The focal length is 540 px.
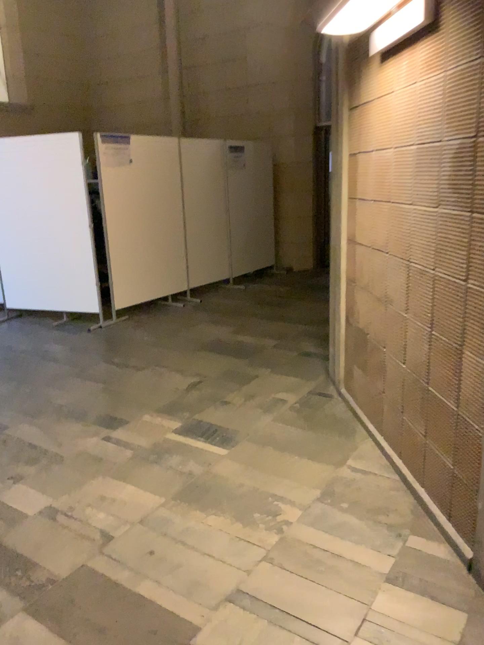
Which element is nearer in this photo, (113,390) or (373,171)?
(373,171)

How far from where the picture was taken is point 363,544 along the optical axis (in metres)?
2.17

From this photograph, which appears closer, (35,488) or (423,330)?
(423,330)

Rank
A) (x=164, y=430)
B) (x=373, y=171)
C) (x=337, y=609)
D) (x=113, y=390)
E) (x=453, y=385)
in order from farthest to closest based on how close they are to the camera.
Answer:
1. (x=113, y=390)
2. (x=164, y=430)
3. (x=373, y=171)
4. (x=453, y=385)
5. (x=337, y=609)

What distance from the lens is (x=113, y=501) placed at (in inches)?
98.6

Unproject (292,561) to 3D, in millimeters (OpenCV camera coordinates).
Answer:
(200, 959, 2088)

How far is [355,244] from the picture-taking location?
322 cm

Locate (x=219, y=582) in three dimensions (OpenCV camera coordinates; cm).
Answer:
(-8, 99, 200)

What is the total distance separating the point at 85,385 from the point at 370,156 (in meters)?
2.49

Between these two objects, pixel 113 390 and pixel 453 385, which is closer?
pixel 453 385

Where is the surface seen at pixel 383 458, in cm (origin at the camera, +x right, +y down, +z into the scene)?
(74, 75, 280)

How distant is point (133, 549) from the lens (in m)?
2.19

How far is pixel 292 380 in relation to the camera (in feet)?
12.7

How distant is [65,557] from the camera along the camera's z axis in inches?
84.8

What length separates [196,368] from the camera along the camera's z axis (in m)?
4.19

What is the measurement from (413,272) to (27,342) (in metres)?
3.73

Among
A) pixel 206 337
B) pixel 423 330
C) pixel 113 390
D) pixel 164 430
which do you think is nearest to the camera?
pixel 423 330

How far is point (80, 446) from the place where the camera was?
3.02 meters

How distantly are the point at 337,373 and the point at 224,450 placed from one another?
112 cm

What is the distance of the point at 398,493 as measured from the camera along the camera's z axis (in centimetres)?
250

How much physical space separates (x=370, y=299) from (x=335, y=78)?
4.87 feet

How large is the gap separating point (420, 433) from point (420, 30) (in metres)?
1.73

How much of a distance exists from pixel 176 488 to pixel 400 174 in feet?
6.01
